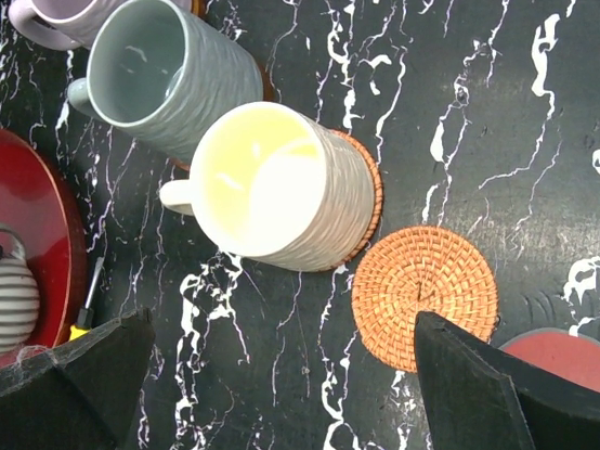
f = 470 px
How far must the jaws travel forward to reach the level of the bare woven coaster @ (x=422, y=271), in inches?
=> 4.6
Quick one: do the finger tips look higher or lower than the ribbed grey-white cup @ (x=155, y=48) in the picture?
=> lower
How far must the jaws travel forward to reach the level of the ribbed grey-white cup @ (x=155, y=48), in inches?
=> 10.5
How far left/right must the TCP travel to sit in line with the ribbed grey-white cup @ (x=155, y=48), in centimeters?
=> left 9.9
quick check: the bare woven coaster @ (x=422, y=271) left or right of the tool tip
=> right
